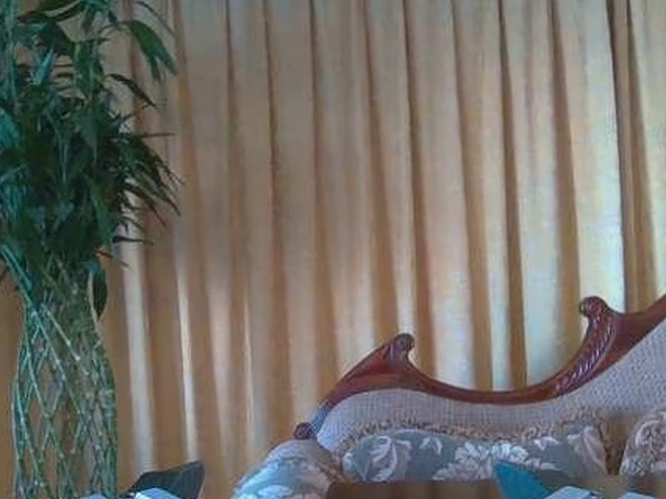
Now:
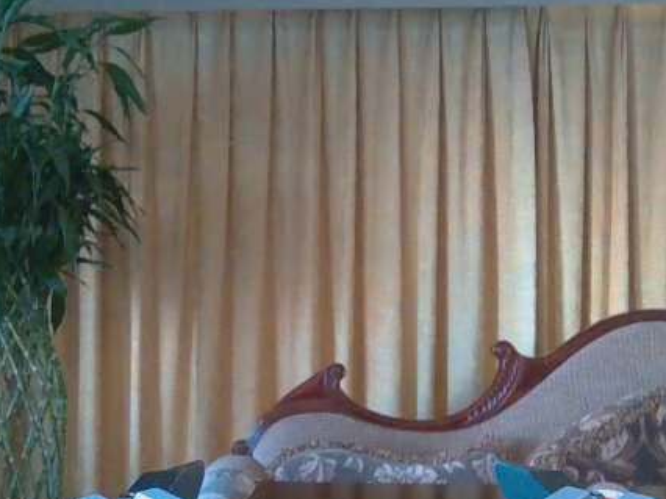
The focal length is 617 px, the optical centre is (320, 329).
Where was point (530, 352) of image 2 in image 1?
[622, 309]
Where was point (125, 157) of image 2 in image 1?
[160, 125]
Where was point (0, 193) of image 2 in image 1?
[26, 170]
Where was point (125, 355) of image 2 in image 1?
[176, 339]
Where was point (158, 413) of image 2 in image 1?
[214, 398]
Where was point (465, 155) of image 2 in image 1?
[532, 92]
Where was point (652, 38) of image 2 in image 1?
out of view
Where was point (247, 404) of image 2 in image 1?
[308, 383]
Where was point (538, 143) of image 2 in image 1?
[617, 70]
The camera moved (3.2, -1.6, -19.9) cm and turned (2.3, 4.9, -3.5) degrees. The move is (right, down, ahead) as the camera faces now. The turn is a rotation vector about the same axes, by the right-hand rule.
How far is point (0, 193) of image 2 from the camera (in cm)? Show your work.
Match in image 1: (26, 170)
Lens distortion: small
Without the rotation = (26, 170) rotated by (-2.3, -4.9, 3.5) degrees = (-28, 170)
Parallax in x = -28 - 0 = -28 px
Pixels from centre = -28 - 320 = -348 px
Depth = (focal length × move right - pixels from centre × move ahead) / parallax = (617 × 3.2 - (-348) × (-19.9)) / (-28) = (1974.4 - 6925.2) / (-28) = -4950.8 / (-28) = 176.8 cm
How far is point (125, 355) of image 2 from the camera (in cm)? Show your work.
Match in image 1: (176, 339)
Lens distortion: small
Without the rotation = (176, 339) rotated by (-2.3, -4.9, 3.5) degrees = (118, 354)
Parallax in x = 118 - 125 = -7 px, too small to triangulate
Depth by eye ≈ 261.8 cm
